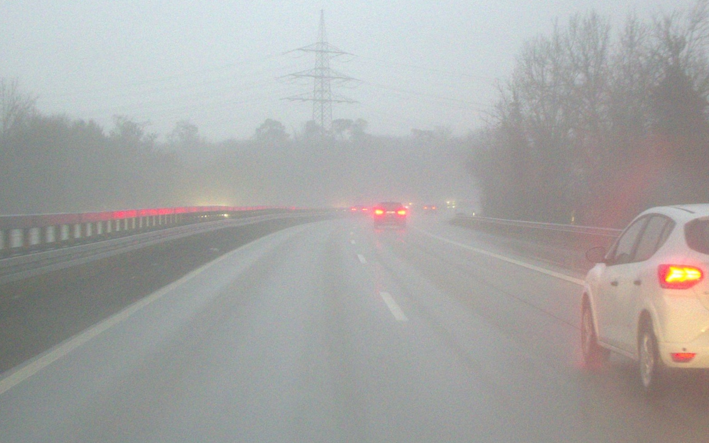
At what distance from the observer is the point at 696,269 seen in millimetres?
10484

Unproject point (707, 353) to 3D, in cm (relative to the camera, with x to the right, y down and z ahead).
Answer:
(232, 86, 1022)

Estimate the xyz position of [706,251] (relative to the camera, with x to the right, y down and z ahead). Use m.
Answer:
(2.36, 0.20, 10.41)

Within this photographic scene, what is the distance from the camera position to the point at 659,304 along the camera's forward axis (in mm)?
11629

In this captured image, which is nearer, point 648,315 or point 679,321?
point 679,321

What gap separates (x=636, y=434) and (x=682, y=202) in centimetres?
154

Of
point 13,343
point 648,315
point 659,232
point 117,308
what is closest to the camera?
point 659,232

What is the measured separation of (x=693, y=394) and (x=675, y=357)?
394 mm

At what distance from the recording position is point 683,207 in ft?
33.3

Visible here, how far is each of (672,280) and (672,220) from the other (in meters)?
1.22

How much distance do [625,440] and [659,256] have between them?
122 centimetres

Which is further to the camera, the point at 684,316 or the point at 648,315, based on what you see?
the point at 648,315

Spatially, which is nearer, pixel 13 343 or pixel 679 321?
pixel 679 321

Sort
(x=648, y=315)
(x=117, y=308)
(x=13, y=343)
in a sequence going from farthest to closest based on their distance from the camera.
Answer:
(x=117, y=308) → (x=13, y=343) → (x=648, y=315)

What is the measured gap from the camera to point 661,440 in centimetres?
999

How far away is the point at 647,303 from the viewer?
12318mm

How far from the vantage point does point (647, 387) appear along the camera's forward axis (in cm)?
1040

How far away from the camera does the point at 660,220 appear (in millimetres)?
10398

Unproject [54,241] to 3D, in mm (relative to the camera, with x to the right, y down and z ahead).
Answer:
(-4543, 295, 23313)

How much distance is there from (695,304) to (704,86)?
47.0 meters

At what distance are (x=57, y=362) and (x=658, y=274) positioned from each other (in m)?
5.51

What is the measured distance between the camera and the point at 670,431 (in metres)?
10.3

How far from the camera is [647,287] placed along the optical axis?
1210cm
